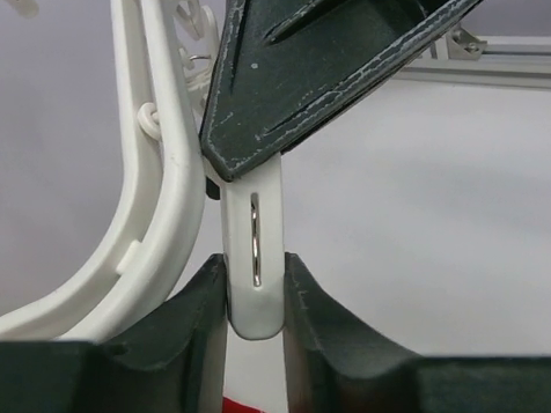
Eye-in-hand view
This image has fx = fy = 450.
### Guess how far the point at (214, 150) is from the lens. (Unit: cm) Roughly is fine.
11 centimetres

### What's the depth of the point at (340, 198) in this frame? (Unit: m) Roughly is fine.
0.61 metres

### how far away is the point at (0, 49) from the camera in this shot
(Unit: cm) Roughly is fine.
54 centimetres

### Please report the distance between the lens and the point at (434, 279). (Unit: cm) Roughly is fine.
49 centimetres

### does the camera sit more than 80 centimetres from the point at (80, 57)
No

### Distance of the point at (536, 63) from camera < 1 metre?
Yes

